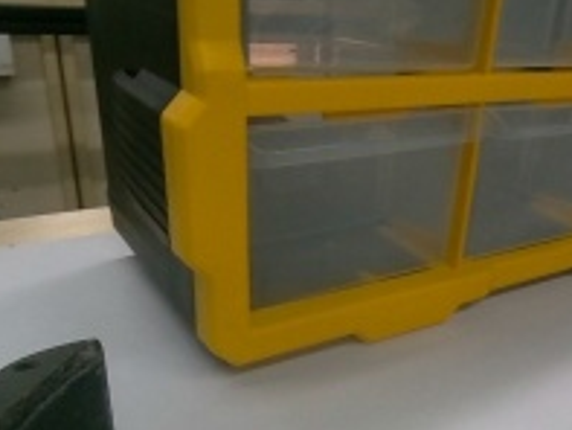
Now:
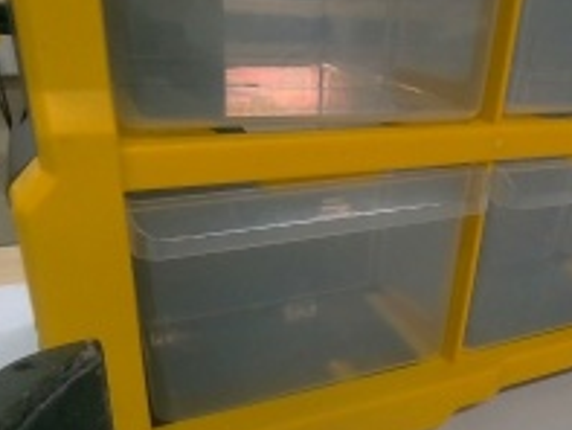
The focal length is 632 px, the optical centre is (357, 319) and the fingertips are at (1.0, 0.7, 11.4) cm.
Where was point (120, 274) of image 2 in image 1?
[239, 180]
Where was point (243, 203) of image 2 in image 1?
[317, 129]
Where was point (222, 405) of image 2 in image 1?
[291, 297]
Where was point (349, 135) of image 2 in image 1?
[387, 79]
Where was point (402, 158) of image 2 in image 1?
[423, 98]
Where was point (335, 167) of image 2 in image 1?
[379, 103]
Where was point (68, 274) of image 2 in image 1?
[207, 178]
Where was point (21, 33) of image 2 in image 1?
out of view
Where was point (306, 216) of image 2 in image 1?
[360, 138]
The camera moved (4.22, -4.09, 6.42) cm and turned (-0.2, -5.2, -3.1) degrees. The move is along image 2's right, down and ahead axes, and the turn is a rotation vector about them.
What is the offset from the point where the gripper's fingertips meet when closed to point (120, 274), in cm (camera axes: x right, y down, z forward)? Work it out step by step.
Same point in image 1: (239, 180)
Lens distortion: small
Corrected for the turn = (239, 180) rotated by (0.2, 5.2, 3.1) degrees = (305, 175)
Parallax in x = 305 - 120 = 185 px
Pixels from centre = 305 - 357 = -52 px
Depth = (focal length * move right - pixels from centre * move ahead) / parallax = (632 * 4.22 - (-52) * 6.42) / 185 = (2667.04 - (-333.84)) / 185 = 3000.88 / 185 = 16.2 cm
Right of the camera = (x - centre x) * depth / focal length = (120 - 357) * 16.2 / 632 = -6.1 cm
Down from the camera = (y - centre y) * depth / focal length = (274 - 319) * 16.2 / 632 = -1.2 cm
From the fingertips = (right, down, depth) - fingertips = (-6.1, -1.2, 16.2) - (1.0, 0.7, 11.4) = (-7.1, -1.9, 4.8) cm
Between the fingers? no
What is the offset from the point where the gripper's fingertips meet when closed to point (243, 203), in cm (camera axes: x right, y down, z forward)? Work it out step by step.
Same point in image 1: (317, 129)
Lens distortion: small
Corrected for the turn = (317, 129) rotated by (0.2, 5.2, 3.1) degrees = (385, 126)
Parallax in x = 385 - 243 = 142 px
Pixels from centre = 385 - 357 = 28 px
Depth = (focal length * move right - pixels from centre * move ahead) / parallax = (632 * 4.22 - 28 * 6.42) / 142 = (2667.04 - 179.76) / 142 = 2487.28 / 142 = 17.5 cm
Right of the camera = (x - centre x) * depth / focal length = (243 - 357) * 17.5 / 632 = -3.2 cm
Down from the camera = (y - centre y) * depth / focal length = (203 - 319) * 17.5 / 632 = -3.2 cm
From the fingertips = (right, down, depth) - fingertips = (-3.2, -3.2, 17.5) - (1.0, 0.7, 11.4) = (-4.2, -3.9, 6.1) cm
Between the fingers? no
